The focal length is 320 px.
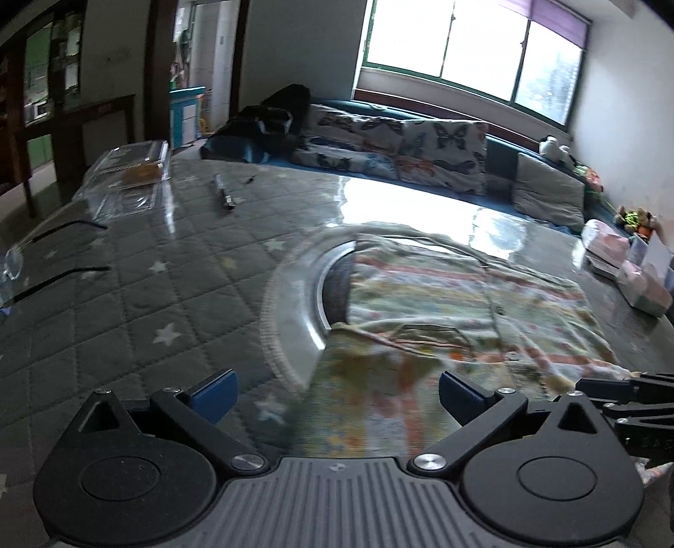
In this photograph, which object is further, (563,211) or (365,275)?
(563,211)

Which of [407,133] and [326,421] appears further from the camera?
[407,133]

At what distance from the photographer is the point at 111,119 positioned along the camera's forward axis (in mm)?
1731

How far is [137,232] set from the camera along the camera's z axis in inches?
12.86

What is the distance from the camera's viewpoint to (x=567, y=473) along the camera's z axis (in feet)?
0.150

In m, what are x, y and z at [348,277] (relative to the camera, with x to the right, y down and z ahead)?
(0.009, -0.019, 0.315)

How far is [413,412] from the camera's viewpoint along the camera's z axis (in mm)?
187

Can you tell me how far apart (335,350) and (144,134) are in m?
2.677

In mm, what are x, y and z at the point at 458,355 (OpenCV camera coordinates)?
(101, 50, 249)

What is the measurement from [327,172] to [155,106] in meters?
1.654

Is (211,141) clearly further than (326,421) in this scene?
Yes

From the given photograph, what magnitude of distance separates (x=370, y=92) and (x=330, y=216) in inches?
80.01

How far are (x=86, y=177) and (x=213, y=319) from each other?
0.298 m

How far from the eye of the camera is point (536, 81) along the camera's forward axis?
1.902 meters

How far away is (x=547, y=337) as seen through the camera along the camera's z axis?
281mm

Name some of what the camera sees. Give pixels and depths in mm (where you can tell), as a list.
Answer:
- pen [225, 196]: 408 mm
- clear plastic box [130, 169]
- grey quilted table [147, 304]: 240 mm
- round glass turntable [295, 304]

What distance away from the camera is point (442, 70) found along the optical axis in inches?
81.10

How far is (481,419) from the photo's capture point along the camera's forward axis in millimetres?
77
